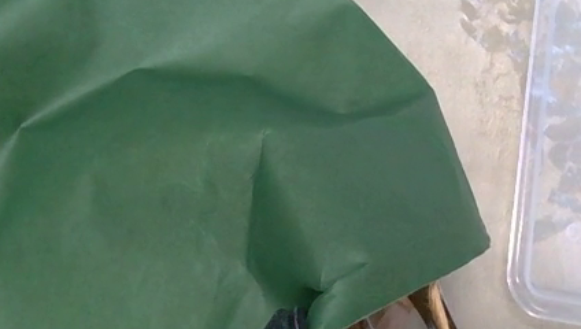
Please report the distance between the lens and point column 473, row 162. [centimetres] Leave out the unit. 35
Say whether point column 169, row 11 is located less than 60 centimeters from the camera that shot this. Yes.
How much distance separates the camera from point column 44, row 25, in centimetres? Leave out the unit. 28
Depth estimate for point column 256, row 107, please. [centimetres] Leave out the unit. 27
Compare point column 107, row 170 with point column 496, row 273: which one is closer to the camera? point column 107, row 170
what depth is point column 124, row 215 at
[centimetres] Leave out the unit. 27
